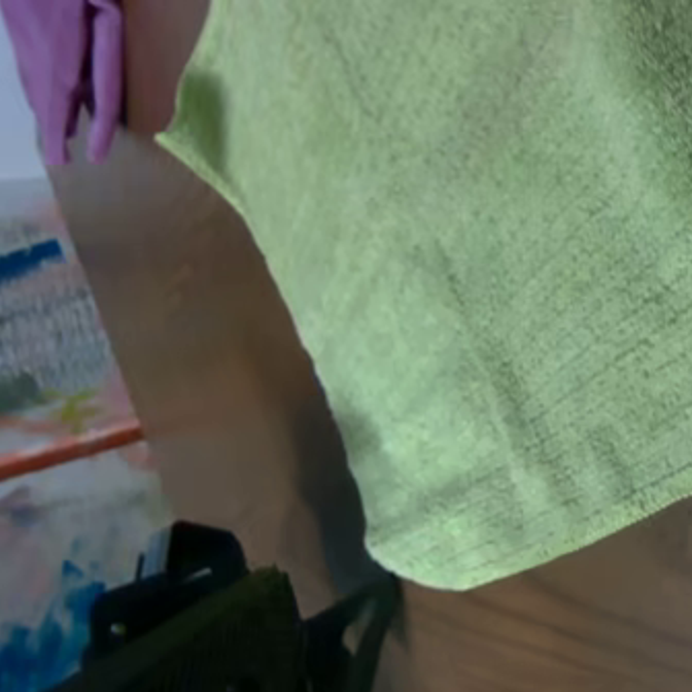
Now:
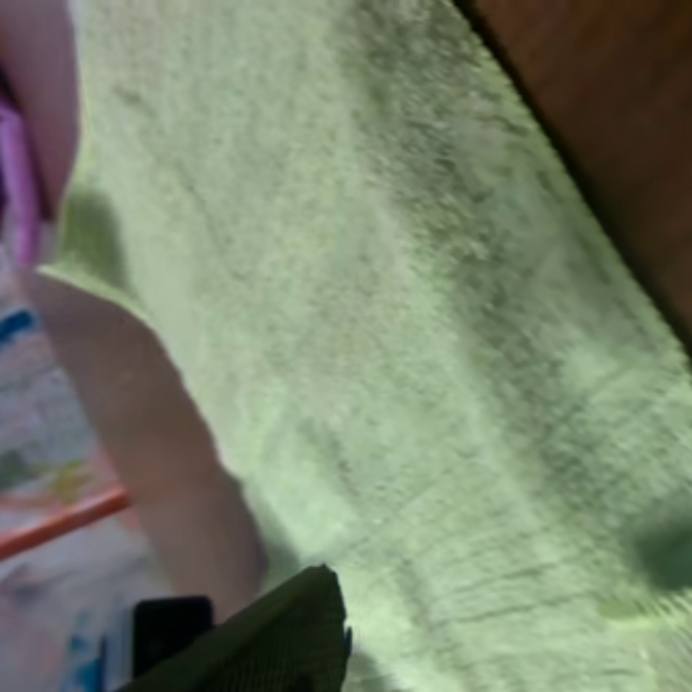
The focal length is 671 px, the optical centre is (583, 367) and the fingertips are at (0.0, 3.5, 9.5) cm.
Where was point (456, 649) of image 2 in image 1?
[545, 443]
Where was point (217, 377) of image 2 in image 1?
[311, 241]
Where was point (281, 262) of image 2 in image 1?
[421, 82]
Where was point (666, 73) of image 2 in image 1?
out of view
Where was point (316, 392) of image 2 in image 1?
[435, 207]
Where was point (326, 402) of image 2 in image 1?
[445, 215]
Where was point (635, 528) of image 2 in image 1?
out of view
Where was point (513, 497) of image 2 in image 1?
[647, 224]
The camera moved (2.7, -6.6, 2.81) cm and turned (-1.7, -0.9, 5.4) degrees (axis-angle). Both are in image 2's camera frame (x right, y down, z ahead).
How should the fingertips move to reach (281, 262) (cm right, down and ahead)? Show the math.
Match in image 1: (421, 82)
Lens distortion: small
With the camera's turn undone = (421, 82) rotated by (1.7, 0.9, -5.4) degrees = (403, 76)
Parallax in y = 76 − 262 = -186 px
Pixels from centre = 76 − 367 = -291 px
Depth = (focal length × move down − pixels from centre × move ahead) ÷ parallax = (671 × (-6.6) − (-291) × 2.81) ÷ (-186) = (-4428.6 − (-817.71)) ÷ (-186) = -3610.89 ÷ (-186) = 19.4 cm
Right of the camera = (x − centre x) × depth ÷ focal length = (281 − 583) × 19.4 ÷ 671 = -8.7 cm
Down from the camera = (y − centre y) × depth ÷ focal length = (262 − 367) × 19.4 ÷ 671 = -3.0 cm
From the fingertips = (right, down, depth) − fingertips = (-8.7, -3.0, 19.4) − (0.0, 3.5, 9.5) = (-8.7, -6.5, 9.9) cm
Between the fingers? no
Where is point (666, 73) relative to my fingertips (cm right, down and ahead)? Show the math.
Match in image 1: out of view, so can't triangulate
Depth by eye ≈ 8.4 cm
Right of the camera = (x − centre x) × depth ÷ focal length = (666 − 583) × 8.4 ÷ 671 = 1.0 cm
Down from the camera = (y − centre y) × depth ÷ focal length = (73 − 367) × 8.4 ÷ 671 = -3.7 cm
From the fingertips = (right, down, depth) − fingertips = (1.0, -3.7, 8.4) − (0.0, 3.5, 9.5) = (1.0, -7.2, -1.1) cm
Between the fingers? no
